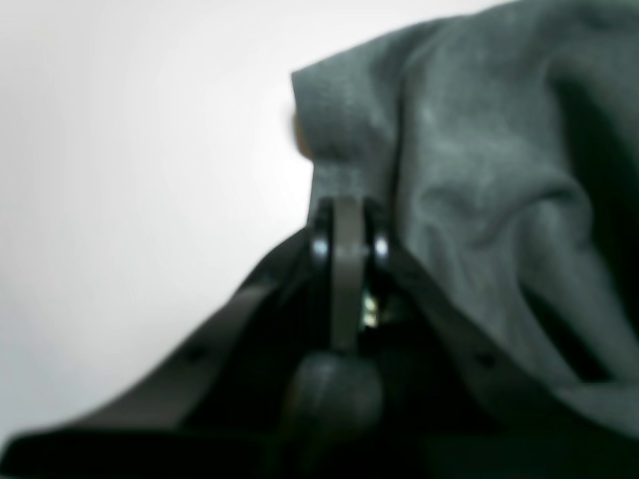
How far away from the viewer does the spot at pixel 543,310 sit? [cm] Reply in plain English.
The z-distance from the camera to the spot at pixel 543,310 is 10.8 cm.
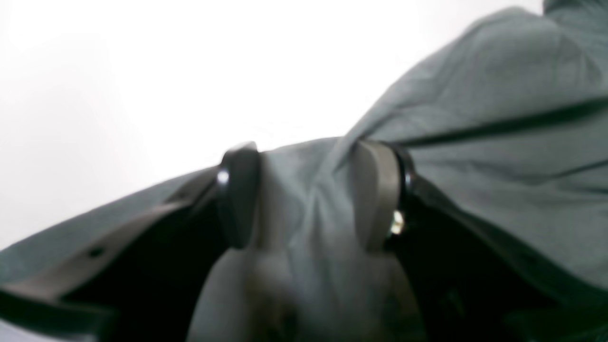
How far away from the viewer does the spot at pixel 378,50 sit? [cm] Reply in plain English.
The z-distance from the camera to the spot at pixel 378,50 is 12.2 cm.
